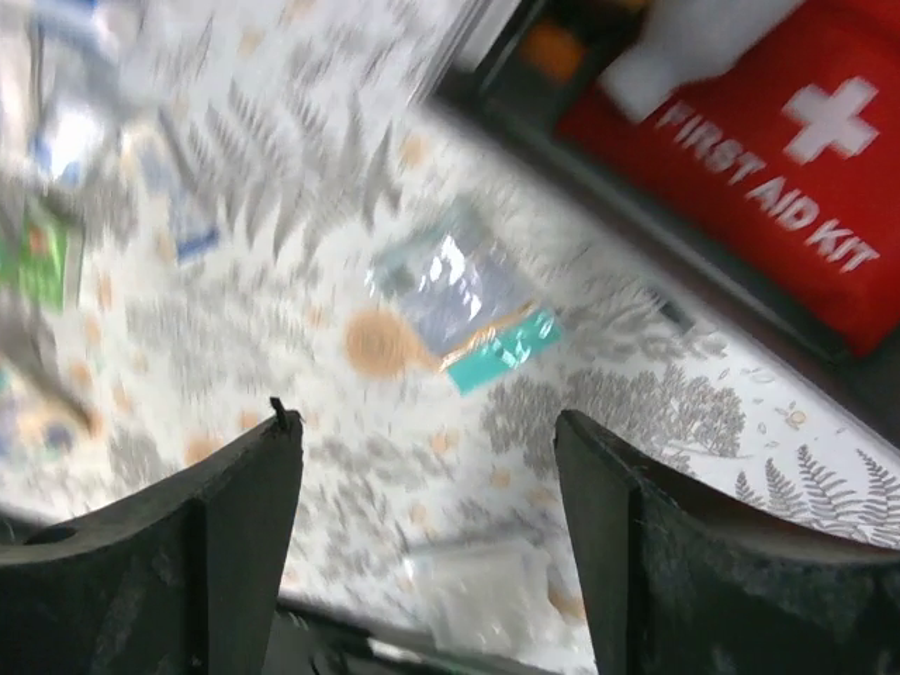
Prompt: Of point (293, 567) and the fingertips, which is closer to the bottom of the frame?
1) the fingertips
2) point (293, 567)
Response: 2)

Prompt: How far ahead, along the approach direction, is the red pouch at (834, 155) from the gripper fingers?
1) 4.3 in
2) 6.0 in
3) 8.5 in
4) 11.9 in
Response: 2)

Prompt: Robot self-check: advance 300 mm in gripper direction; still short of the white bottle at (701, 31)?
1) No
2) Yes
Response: 1)

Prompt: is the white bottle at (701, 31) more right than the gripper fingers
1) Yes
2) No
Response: 1)

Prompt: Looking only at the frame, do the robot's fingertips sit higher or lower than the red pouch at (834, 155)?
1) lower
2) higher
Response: 1)

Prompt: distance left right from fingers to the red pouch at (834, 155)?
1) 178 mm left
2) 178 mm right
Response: 2)

